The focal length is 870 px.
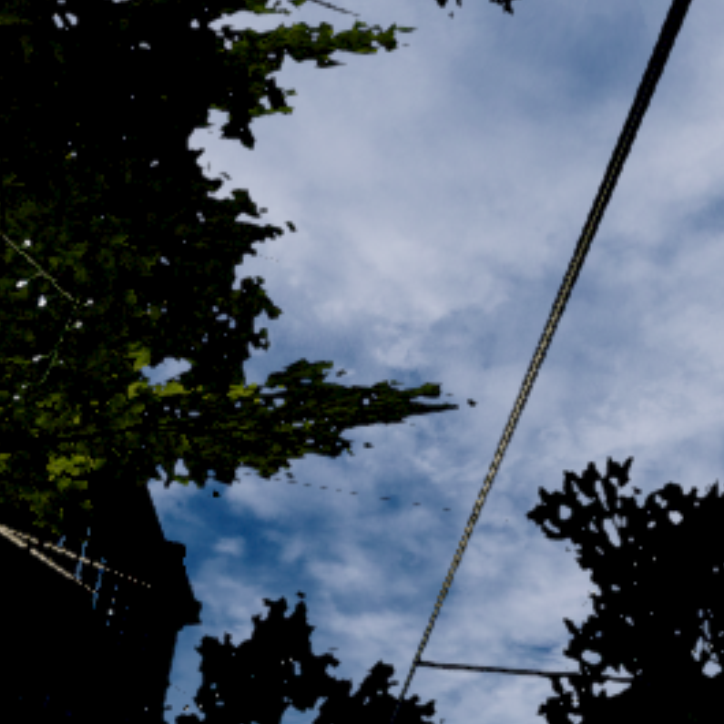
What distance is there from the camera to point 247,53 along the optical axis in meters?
5.24

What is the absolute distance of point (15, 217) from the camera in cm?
339

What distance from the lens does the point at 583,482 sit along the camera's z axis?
25.1 metres

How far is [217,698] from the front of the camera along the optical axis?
68.4 ft

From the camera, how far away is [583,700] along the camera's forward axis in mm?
24089

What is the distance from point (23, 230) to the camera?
3.39 metres
